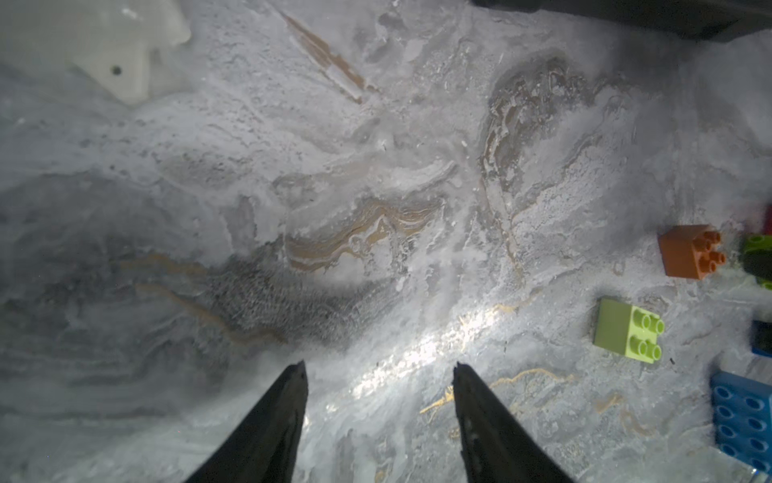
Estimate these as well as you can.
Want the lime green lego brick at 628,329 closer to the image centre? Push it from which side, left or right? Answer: Right.
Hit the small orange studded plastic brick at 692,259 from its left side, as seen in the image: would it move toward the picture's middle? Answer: No.
